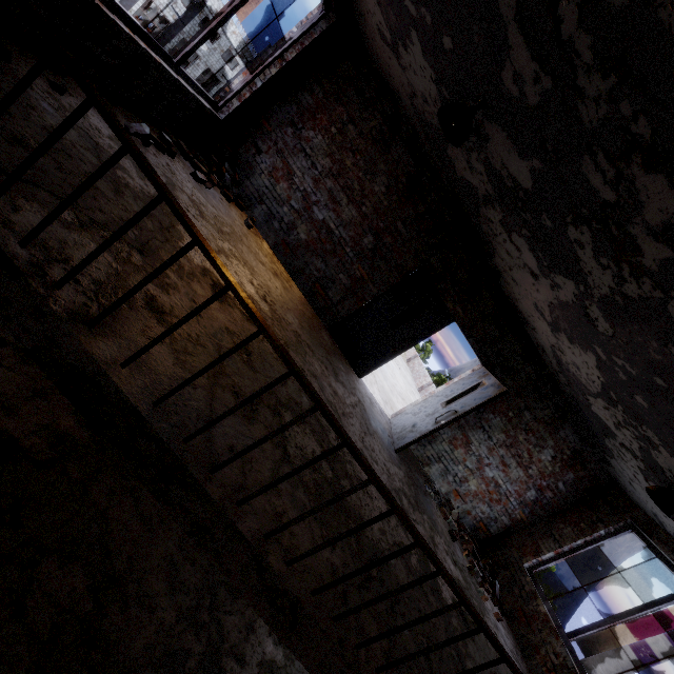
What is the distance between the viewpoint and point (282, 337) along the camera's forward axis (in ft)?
14.1

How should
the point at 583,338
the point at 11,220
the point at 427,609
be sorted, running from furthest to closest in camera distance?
the point at 583,338 > the point at 427,609 > the point at 11,220

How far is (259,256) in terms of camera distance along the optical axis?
549cm

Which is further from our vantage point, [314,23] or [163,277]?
[314,23]

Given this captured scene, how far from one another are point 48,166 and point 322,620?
3.45 m

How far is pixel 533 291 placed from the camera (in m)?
5.03

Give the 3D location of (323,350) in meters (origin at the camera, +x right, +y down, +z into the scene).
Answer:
(-0.22, 0.22, 5.67)

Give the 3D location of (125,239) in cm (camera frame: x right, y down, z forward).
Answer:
(-160, -74, 255)

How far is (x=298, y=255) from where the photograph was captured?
6.45 metres

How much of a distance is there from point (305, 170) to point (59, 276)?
5.10 m

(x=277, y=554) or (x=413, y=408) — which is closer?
(x=277, y=554)

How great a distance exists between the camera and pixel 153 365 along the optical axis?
2.06 meters

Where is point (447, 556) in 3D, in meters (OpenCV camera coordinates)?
(1.68, 3.35, 5.14)

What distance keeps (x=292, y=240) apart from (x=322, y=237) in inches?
23.1

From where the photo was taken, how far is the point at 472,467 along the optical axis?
23.8 feet

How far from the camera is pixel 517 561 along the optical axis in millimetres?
7027

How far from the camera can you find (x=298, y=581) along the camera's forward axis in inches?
82.7

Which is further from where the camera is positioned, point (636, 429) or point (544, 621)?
point (544, 621)

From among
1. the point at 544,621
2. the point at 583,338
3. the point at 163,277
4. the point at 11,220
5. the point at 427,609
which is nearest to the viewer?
the point at 11,220

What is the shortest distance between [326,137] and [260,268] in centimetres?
274

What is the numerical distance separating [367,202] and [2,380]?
6105 mm

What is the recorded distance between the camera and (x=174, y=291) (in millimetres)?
2732

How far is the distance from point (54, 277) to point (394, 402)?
25.7ft
